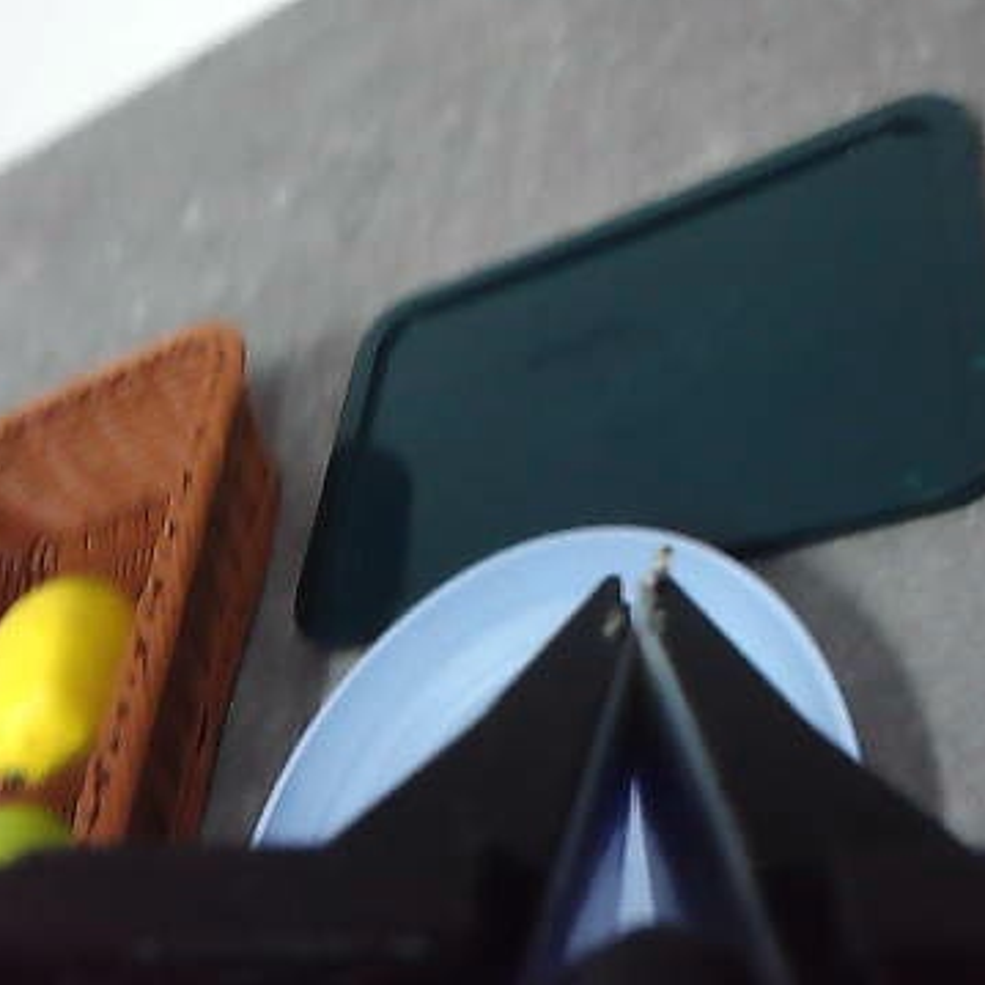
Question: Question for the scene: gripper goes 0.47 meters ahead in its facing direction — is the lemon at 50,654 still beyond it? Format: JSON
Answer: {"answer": false}

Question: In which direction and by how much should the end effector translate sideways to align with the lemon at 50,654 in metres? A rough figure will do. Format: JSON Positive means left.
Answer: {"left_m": 0.20}

